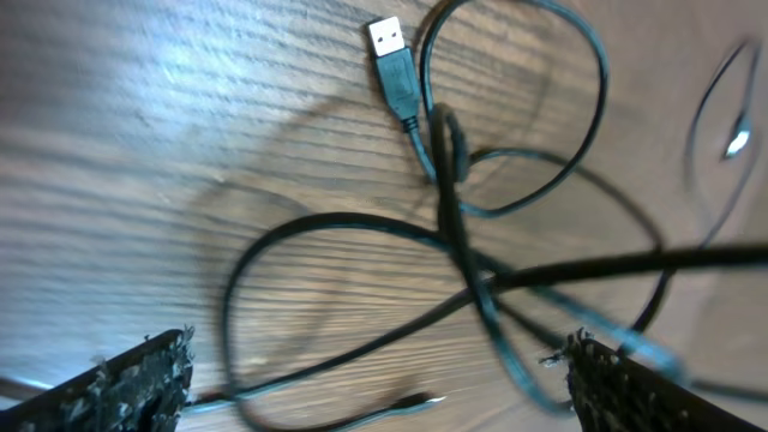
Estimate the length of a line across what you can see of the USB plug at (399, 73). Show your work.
Real size ≈ 1.6 cm
Opposite edges: (379, 79), (414, 70)
Size in pixels = √((414 − 379)² + (79 − 70)²) = 36 px
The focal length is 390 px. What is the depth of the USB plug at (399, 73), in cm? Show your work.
Distance from the camera = focal length × real size ÷ size in pixels = 390 × 1.6 ÷ 36 = 17.3 cm
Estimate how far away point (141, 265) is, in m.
0.14
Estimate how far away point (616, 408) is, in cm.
7.8
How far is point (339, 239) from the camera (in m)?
0.18
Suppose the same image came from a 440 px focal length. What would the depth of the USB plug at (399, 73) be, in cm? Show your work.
Distance from the camera = focal length × real size ÷ size in pixels = 440 × 1.6 ÷ 36 = 19.6 cm
